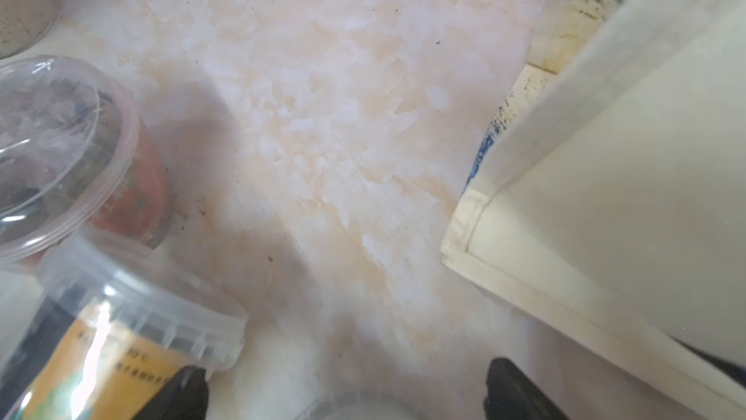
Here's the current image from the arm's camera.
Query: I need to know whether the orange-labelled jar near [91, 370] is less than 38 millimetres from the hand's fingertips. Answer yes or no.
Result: no
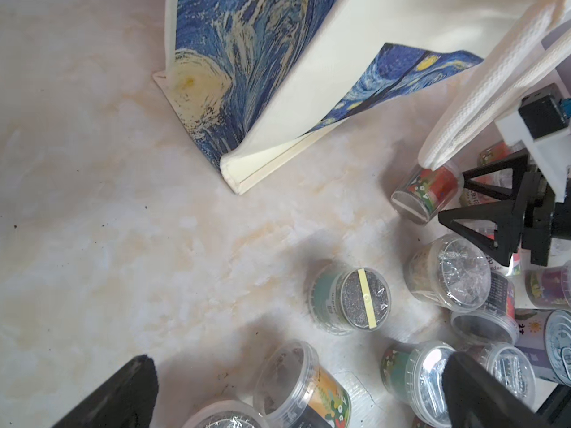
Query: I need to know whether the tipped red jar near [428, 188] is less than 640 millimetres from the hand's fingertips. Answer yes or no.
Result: yes
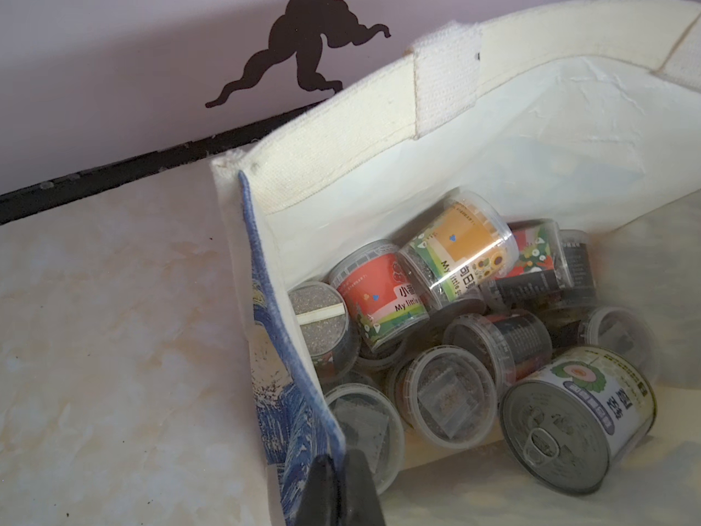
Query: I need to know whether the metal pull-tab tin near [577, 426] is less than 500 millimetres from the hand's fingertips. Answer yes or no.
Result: yes
